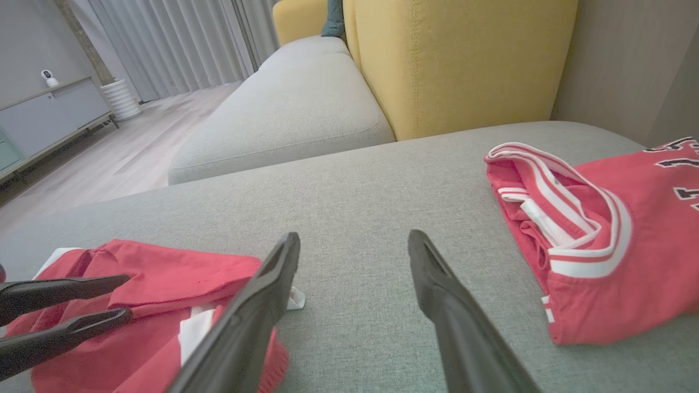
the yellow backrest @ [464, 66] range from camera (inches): 18
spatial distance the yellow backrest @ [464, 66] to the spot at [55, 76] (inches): 143
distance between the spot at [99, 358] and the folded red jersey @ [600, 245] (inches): 13
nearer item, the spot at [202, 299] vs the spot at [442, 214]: spot at [202, 299]
